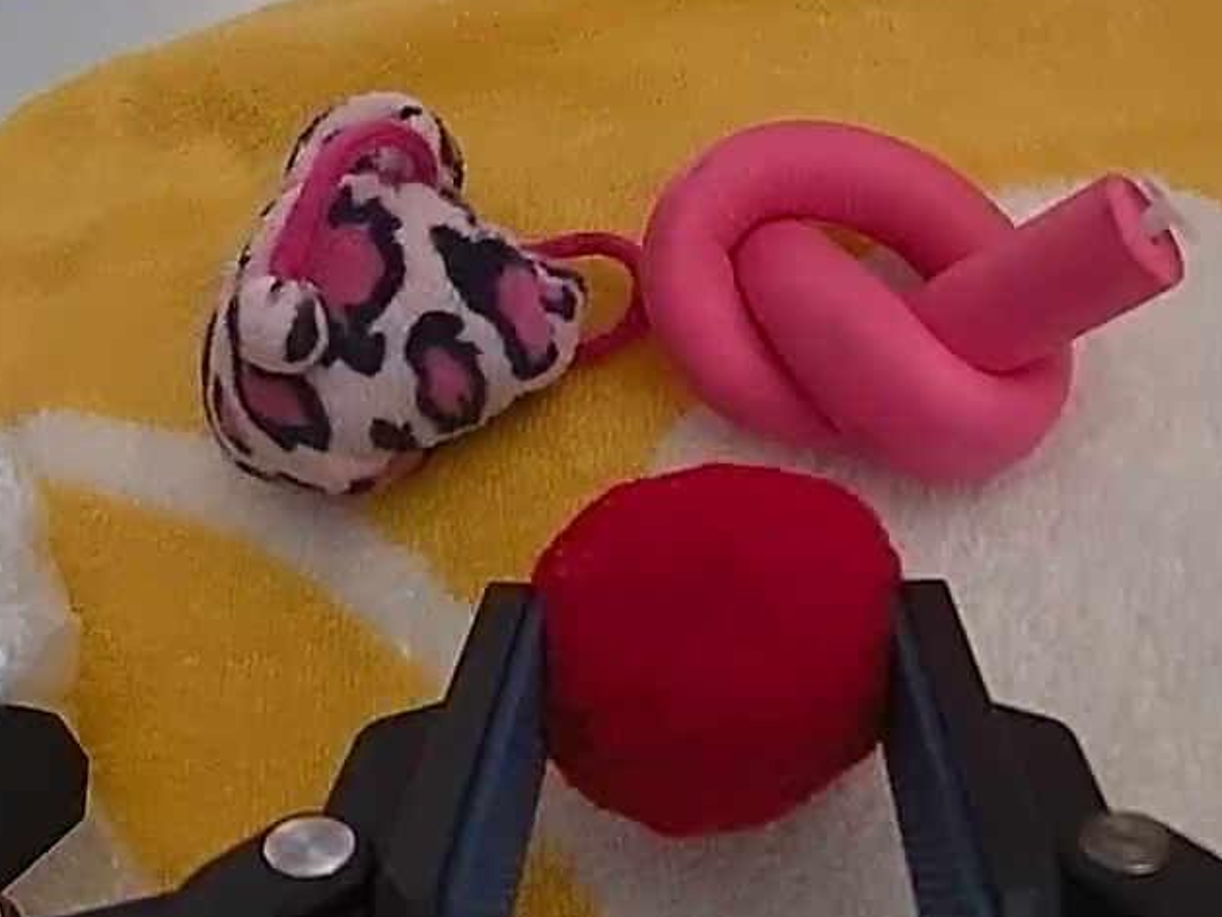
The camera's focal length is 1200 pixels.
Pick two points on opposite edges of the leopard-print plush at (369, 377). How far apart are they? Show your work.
Real span ≈ 4.7 cm
Opposite edges: (296, 488), (479, 215)
Apparent span = √((479 - 296)² + (488 - 215)²) = 329 px
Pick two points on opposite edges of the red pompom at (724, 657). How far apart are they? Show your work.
Real span ≈ 3.8 cm
Opposite edges: (705, 465), (743, 831)
Apparent span = √((743 - 705)² + (831 - 465)²) = 368 px
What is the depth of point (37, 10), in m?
0.338
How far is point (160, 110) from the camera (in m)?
0.264
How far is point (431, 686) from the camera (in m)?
0.158
